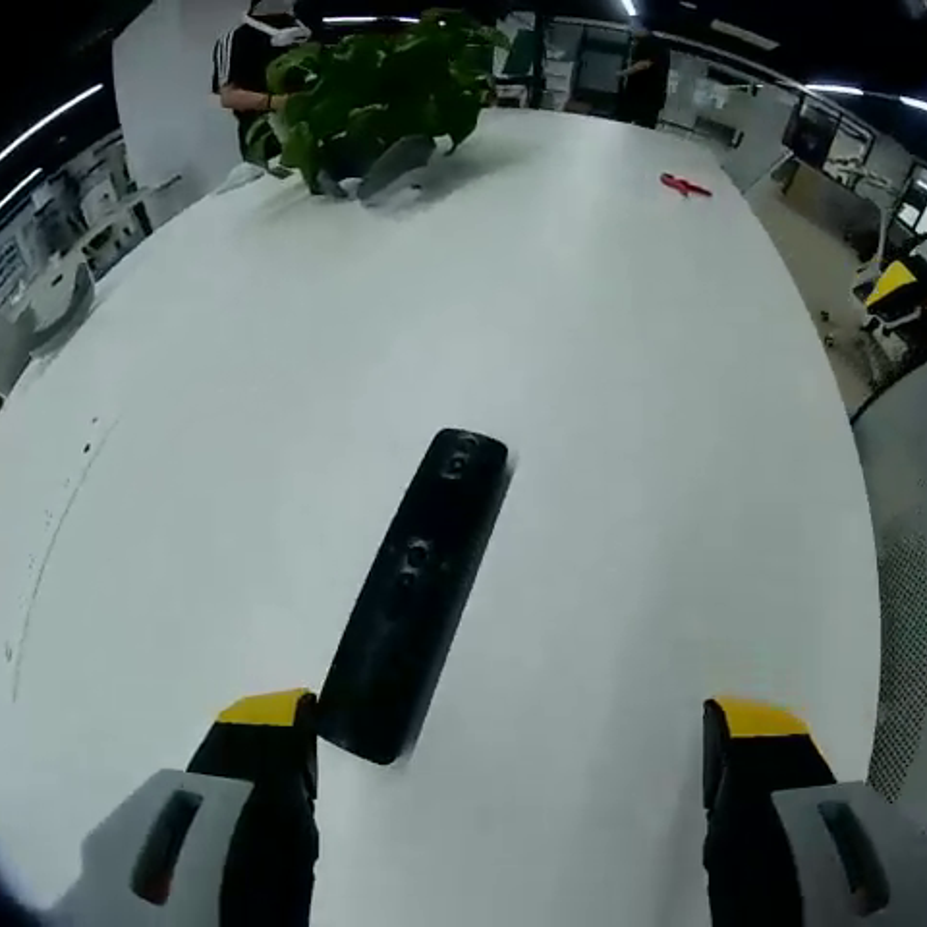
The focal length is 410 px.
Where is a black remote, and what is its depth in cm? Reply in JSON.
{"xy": [387, 665], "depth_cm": 14.3}
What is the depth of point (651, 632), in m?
0.166
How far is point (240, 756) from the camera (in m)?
0.063
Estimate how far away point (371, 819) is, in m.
0.121
